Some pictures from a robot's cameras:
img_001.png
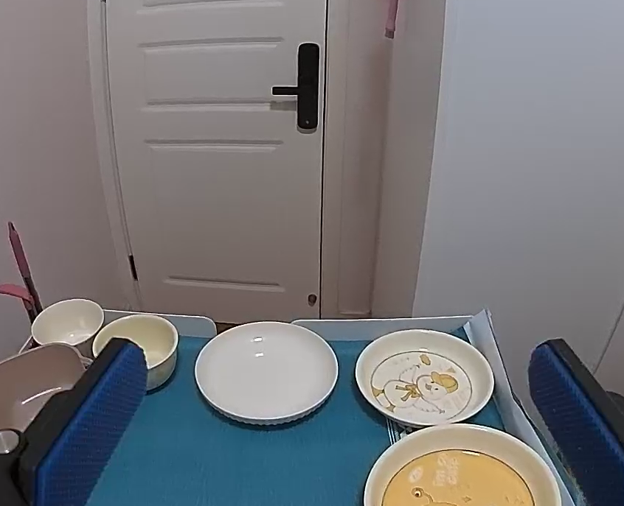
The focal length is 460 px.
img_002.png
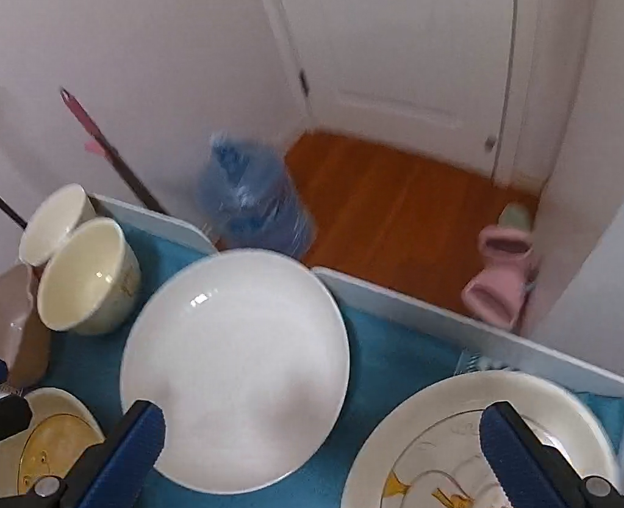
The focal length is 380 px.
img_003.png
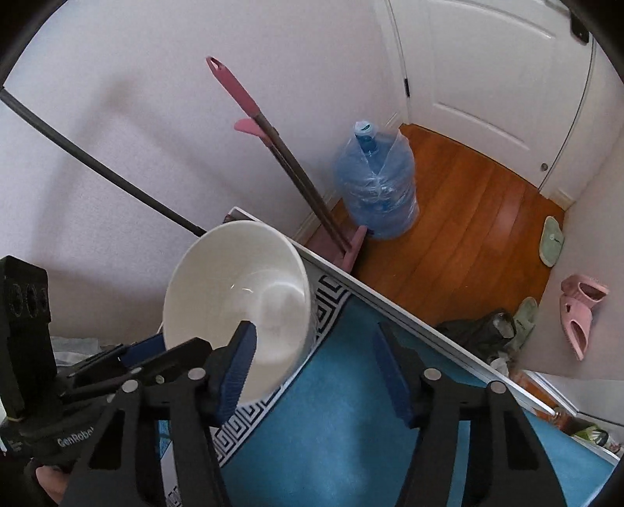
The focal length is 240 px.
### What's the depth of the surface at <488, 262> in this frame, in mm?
745

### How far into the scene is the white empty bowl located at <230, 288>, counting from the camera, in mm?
177

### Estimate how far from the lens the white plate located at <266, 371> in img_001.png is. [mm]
591

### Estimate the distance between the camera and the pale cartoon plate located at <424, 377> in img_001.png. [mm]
584

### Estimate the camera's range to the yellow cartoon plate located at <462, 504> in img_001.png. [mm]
404

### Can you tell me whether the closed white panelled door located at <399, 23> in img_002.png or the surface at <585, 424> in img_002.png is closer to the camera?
surface at <585, 424> in img_002.png

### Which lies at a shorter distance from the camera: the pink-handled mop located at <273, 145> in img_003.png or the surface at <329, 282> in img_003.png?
surface at <329, 282> in img_003.png

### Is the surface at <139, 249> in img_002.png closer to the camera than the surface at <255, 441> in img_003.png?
no

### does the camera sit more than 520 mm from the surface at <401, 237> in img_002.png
yes

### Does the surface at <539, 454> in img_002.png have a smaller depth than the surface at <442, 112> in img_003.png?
yes

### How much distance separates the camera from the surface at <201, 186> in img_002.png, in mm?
1001

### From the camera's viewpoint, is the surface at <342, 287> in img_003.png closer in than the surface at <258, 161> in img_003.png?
yes

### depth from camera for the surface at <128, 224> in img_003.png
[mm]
447

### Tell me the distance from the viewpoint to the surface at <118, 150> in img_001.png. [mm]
1476

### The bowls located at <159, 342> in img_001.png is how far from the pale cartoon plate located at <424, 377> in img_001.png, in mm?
361

